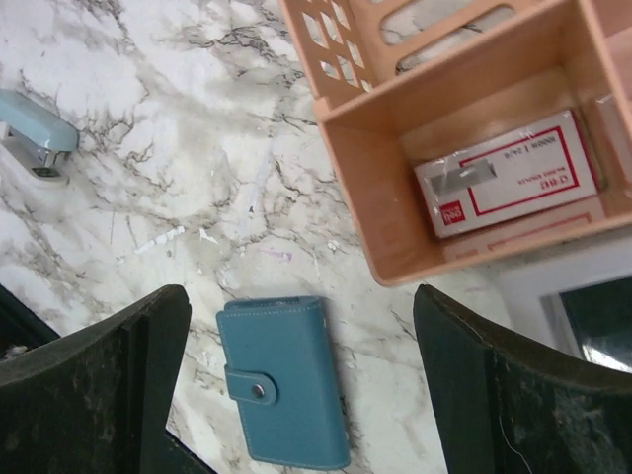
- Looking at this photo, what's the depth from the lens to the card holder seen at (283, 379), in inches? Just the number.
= 10.3
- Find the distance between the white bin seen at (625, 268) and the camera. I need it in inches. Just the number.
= 4.8
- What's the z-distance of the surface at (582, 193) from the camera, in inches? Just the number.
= 7.0
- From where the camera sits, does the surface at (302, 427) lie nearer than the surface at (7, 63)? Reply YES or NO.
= YES.
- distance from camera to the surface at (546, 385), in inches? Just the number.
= 2.5
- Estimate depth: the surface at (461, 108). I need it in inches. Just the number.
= 8.0
